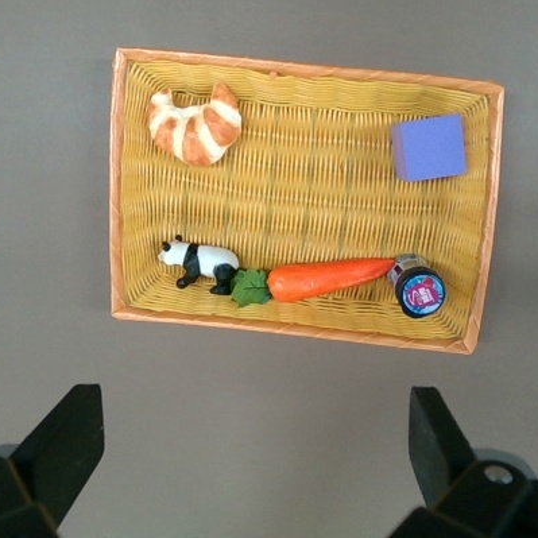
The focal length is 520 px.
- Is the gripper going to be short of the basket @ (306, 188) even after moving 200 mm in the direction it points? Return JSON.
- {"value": true}
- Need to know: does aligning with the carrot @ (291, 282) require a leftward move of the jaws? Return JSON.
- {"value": false}
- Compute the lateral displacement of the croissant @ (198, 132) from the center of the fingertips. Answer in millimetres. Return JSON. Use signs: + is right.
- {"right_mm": -84}
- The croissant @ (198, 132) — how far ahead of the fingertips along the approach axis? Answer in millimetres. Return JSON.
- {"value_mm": 393}
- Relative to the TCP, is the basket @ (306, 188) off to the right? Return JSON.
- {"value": true}
